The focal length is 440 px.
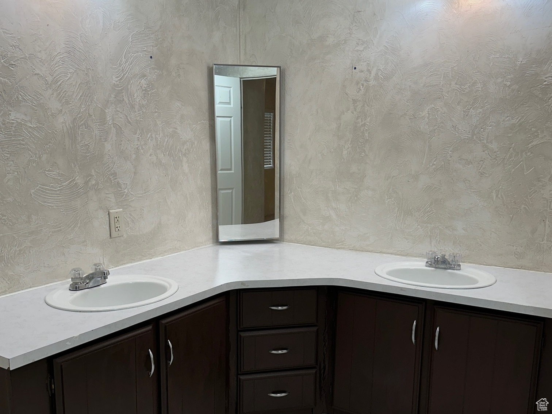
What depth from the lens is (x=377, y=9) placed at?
217cm

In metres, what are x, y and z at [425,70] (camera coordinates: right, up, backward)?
(0.71, 0.65, -2.09)

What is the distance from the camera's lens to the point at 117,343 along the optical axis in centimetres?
139

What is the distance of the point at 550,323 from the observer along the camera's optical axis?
5.07ft

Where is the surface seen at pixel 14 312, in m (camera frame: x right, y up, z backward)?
(-0.86, -0.35, -1.43)

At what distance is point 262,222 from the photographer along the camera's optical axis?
97.6 inches

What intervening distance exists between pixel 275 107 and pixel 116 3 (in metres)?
0.94

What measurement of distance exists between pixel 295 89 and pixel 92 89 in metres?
1.08

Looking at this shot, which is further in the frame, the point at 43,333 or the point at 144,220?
the point at 144,220

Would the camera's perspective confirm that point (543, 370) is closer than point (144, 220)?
Yes

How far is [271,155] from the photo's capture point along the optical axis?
2451 millimetres

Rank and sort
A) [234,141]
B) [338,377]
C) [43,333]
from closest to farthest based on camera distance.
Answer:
[43,333] → [338,377] → [234,141]

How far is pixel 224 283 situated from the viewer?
69.8 inches

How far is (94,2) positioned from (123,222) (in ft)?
3.04

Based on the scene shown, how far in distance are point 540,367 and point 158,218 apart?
1.72 meters

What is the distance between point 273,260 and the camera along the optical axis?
213 centimetres

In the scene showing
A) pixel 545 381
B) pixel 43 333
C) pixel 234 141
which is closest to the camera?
pixel 43 333

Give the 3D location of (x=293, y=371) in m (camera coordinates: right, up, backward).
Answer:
(0.08, -0.74, -1.97)

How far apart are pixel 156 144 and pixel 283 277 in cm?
89

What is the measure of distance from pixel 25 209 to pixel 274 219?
4.20 feet

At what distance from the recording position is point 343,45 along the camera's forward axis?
2.27 metres

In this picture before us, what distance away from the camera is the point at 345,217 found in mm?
2363

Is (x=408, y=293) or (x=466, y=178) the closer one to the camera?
(x=408, y=293)
